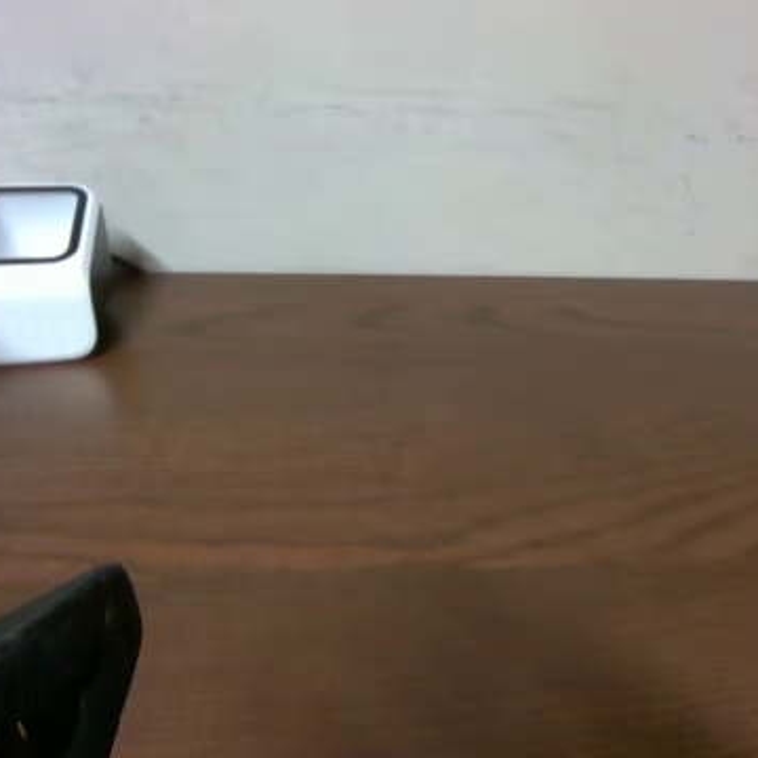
the small white scanner side relative to gripper (left/right): left
forward gap from the jaw tips along the gripper's axis to the small white scanner: 339 mm
